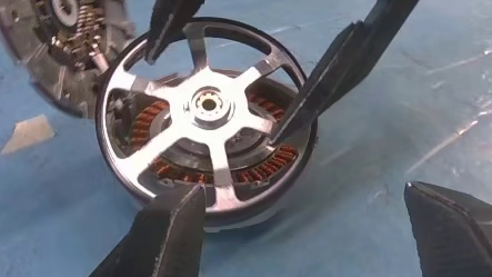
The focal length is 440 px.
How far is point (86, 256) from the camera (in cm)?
17.3
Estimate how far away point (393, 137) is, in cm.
25.0
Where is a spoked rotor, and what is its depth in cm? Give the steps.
Position in the image: (189, 129)
Edge pixels: (107, 77), (308, 159)
Apparent size = √((308 - 107)² + (159 - 77)²) = 217 px
Real size ≈ 8.5 cm
Depth = focal length · real size / apparent size = 440 · 8.5 / 217 = 17.2 cm
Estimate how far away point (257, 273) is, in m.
0.173
